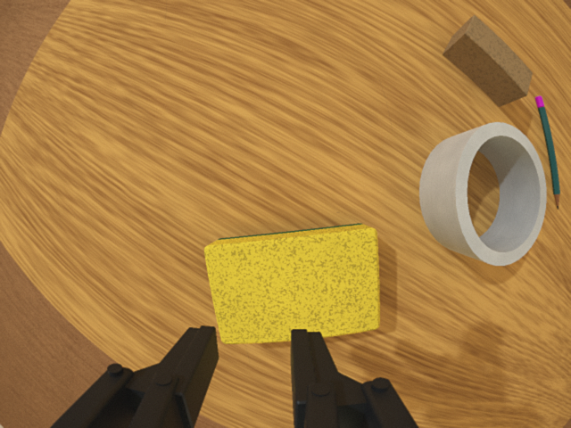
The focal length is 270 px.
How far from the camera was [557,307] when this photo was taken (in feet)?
0.59

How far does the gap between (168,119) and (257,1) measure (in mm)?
123

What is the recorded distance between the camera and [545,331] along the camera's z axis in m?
0.18

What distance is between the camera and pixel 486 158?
0.571 ft

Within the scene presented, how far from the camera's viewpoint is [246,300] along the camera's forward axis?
0.507 feet

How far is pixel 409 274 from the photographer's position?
182mm

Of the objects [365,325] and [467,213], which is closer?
[467,213]

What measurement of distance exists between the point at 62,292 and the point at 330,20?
34.7cm

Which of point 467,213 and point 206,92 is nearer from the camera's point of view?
point 467,213

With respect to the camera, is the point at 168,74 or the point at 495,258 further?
the point at 168,74

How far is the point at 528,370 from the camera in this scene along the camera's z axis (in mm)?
186

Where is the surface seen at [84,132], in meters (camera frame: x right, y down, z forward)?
(-0.178, -0.072, 0.181)

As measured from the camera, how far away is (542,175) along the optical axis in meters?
0.13

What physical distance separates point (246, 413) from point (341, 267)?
17.1 cm

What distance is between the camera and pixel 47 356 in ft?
3.28

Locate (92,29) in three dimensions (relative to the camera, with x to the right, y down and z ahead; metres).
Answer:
(-0.197, -0.188, 0.174)

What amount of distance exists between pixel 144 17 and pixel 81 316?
28.9 cm

